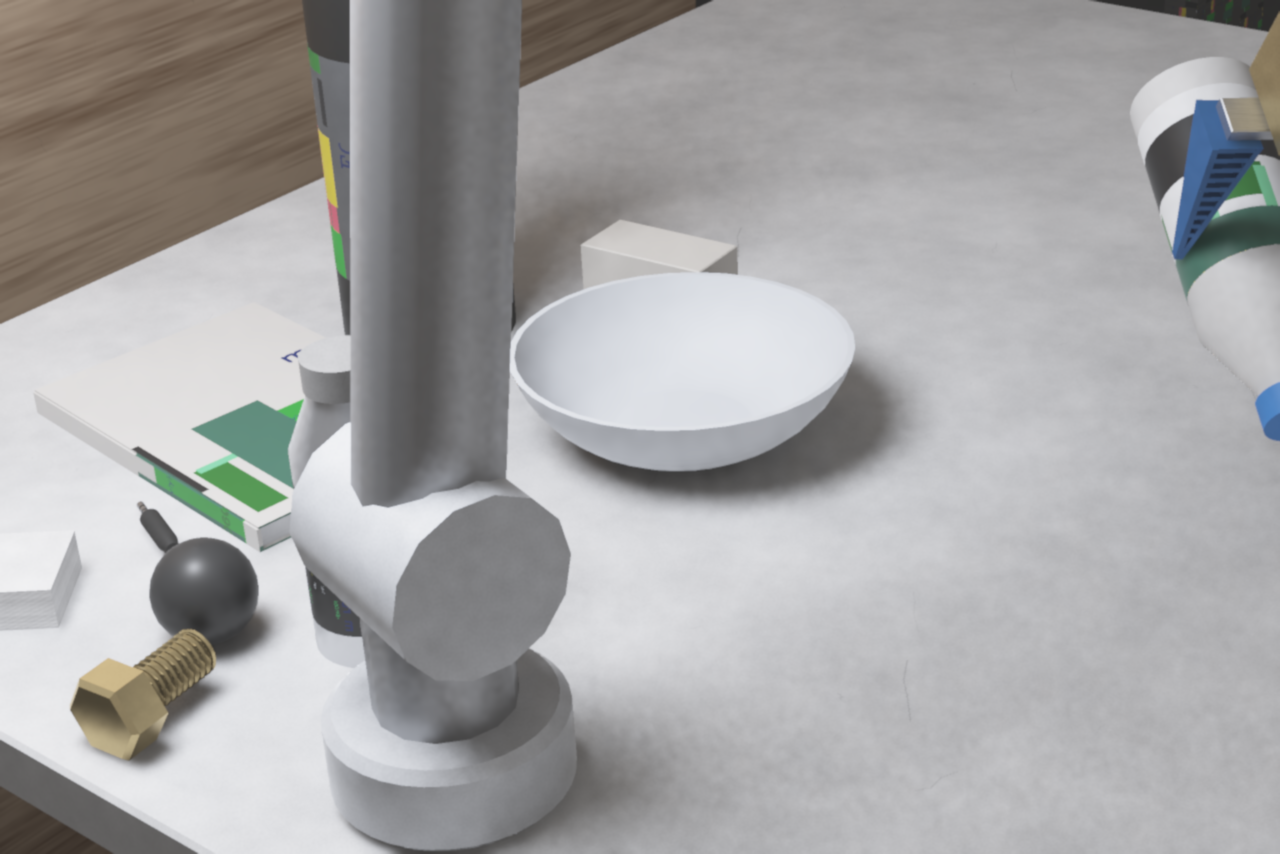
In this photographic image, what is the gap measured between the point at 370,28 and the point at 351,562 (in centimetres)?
17.6

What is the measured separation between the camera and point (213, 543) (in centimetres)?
84.3

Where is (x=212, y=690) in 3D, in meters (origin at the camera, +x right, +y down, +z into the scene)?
(-0.165, 0.102, 0.829)

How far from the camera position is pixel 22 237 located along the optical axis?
128.1 centimetres

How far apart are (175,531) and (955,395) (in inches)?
14.28

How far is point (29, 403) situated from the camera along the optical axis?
1.045m

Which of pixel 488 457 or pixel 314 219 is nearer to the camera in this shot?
pixel 488 457

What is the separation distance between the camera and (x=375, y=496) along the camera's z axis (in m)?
0.696

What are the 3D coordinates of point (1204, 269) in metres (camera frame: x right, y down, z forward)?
(0.237, -0.066, 0.902)

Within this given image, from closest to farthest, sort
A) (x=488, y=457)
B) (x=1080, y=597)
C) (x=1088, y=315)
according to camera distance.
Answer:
(x=488, y=457)
(x=1080, y=597)
(x=1088, y=315)

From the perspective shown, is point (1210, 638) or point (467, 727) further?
point (1210, 638)

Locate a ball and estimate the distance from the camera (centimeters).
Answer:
(204, 589), 83.0 centimeters

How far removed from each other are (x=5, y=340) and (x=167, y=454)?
0.189 m

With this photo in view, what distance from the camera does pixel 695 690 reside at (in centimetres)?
81.4

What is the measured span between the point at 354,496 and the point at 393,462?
27 mm

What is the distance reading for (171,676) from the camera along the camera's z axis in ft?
2.634

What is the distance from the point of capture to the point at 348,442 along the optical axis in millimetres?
726

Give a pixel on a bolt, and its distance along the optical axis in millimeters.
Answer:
(138, 694), 784 millimeters

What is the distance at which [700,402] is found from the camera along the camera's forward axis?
3.297 feet
